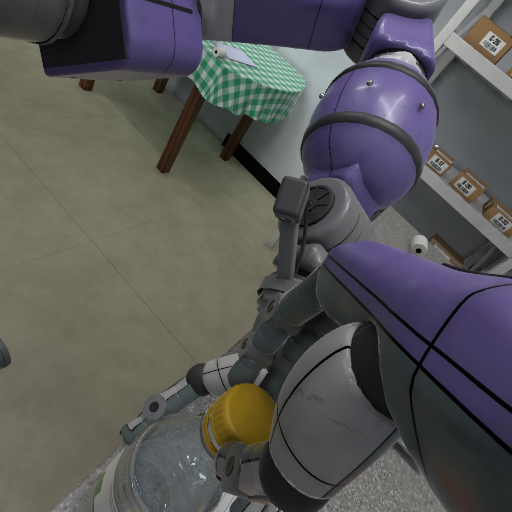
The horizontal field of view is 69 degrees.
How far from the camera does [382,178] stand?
1.010ft

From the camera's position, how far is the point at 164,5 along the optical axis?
13.41 inches

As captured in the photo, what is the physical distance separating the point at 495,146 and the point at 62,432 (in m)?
2.290

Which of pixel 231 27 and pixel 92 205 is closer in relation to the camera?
pixel 231 27

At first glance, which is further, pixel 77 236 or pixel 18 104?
pixel 18 104

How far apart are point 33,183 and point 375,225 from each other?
1.478 metres

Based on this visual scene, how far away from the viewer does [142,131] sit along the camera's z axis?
2.362 meters

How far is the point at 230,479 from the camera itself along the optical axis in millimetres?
130

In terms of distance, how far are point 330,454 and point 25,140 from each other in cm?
211.7

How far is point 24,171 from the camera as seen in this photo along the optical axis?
165.6 cm

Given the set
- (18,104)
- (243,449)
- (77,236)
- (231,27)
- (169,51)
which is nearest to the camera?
(243,449)

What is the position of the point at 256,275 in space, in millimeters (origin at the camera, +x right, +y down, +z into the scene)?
(3, 108, 2046)

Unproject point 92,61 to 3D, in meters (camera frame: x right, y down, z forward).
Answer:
(-0.154, -0.183, 0.348)

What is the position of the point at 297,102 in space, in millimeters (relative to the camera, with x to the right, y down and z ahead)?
(270, -1000, 2416)

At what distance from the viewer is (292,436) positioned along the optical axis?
0.094 m

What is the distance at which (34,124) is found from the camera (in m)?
1.882

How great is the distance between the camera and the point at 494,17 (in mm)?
1779

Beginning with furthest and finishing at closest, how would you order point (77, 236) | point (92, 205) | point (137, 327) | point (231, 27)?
point (92, 205), point (77, 236), point (137, 327), point (231, 27)

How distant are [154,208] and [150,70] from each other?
5.416 ft

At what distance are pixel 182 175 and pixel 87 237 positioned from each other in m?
0.842

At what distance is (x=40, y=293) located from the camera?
4.393 ft

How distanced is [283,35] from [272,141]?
2.261 meters

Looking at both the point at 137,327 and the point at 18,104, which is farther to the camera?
the point at 18,104
